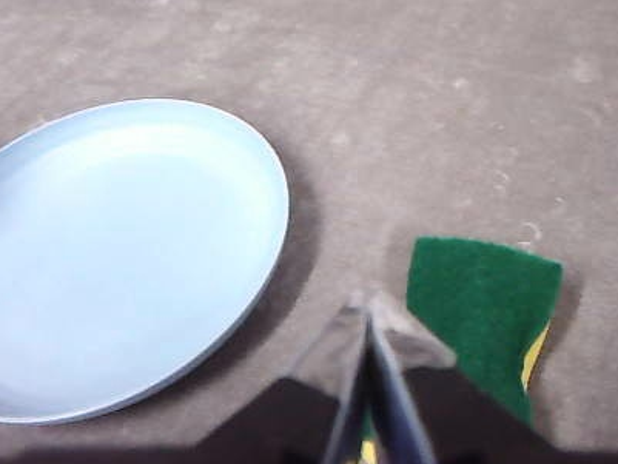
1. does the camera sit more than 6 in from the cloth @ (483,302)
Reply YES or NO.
YES
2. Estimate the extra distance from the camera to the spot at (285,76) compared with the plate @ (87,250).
2.8 in
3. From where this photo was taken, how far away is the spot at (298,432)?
3.3 in
